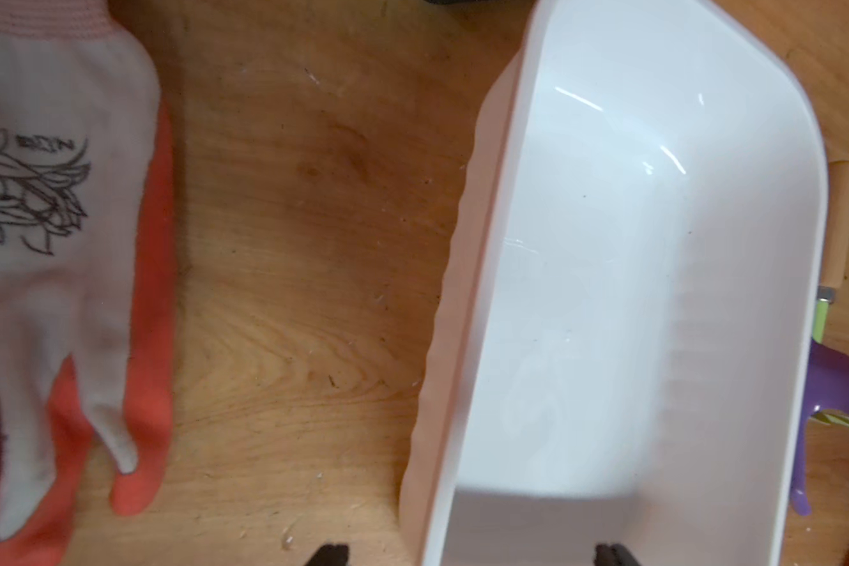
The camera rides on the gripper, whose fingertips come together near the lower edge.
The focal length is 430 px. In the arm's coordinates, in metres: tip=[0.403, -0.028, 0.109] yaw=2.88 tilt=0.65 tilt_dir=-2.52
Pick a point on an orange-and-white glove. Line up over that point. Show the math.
Orange-and-white glove: at (9, 220)
Where the gripper would land: (423, 515)
Offset right in the image ≈ -0.105 m
Offset up in the image ≈ 0.078 m
Image right, in the arm's axes = (cos(yaw), sin(yaw)) = (cos(2.88), sin(2.88)) = (-0.966, 0.259)
Image up, in the arm's axes = (-sin(yaw), cos(yaw)) = (-0.259, -0.966)
Move = offset right × image right + offset up × image up = -0.105 × (-0.966, 0.259) + 0.078 × (-0.259, -0.966) = (0.081, -0.103) m
Goal = tip + move = (0.403, -0.028) + (0.081, -0.103) = (0.484, -0.131) m
Length of the move = √(0.081² + (-0.103)²) = 0.131 m
Lined up before moving (within 0.02 m)? 0.131 ≥ 0.02, so no
